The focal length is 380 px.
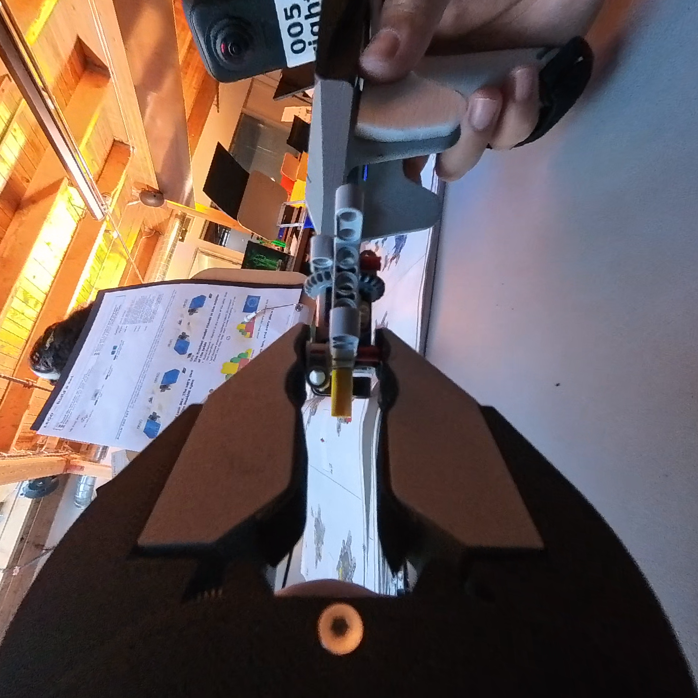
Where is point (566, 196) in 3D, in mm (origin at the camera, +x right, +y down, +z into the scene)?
(107, -74, 192)

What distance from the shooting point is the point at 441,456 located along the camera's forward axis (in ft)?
0.261

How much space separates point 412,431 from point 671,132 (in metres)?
0.159

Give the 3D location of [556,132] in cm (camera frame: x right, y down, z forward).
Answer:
(11.4, -11.9, 21.7)

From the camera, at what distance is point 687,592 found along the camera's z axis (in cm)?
9.9

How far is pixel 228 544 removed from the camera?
0.062 m

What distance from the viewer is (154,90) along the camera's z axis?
4.885 metres

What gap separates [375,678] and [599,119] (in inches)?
9.32

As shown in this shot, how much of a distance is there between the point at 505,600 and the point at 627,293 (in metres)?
0.133

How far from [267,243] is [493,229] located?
2.133m

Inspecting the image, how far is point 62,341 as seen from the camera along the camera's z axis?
0.866 meters

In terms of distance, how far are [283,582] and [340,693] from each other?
541 mm

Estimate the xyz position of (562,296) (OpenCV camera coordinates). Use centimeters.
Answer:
(9.7, -2.3, 17.5)

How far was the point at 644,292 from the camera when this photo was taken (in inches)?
5.44

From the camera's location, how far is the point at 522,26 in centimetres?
18.2

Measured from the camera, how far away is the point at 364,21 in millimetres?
158

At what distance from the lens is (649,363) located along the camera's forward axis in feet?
0.422

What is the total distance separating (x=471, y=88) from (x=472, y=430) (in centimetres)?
17.2
